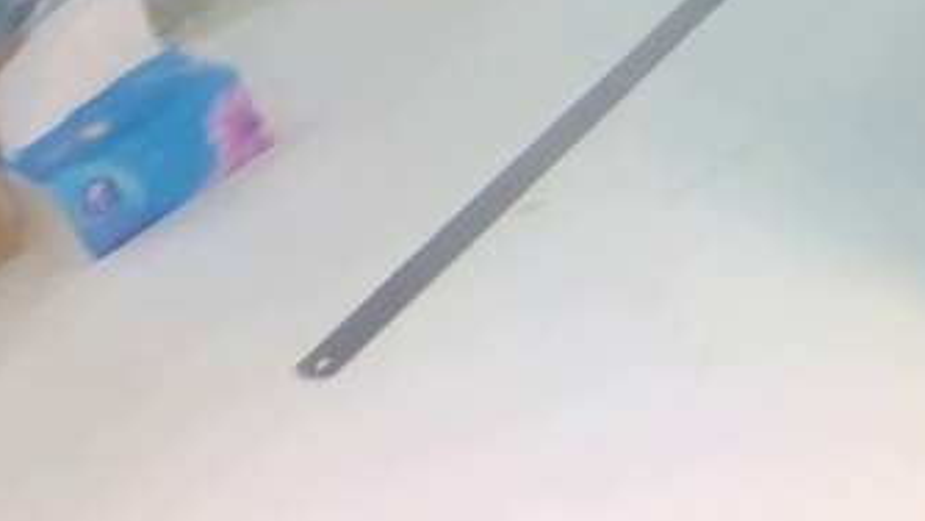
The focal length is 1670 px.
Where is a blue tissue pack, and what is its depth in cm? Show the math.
Position in the image: (175, 126)
Edge pixels: (59, 203), (241, 82)
Size in pixels = √((241 − 59)² + (203 − 82)²) = 219 px
Actual size ≈ 12.8 cm
Depth = focal length × actual size / size in pixels = 1670 × 12.8 / 219 = 97.6 cm
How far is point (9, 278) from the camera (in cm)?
100.1
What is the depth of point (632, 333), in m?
0.754
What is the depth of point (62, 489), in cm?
79.2
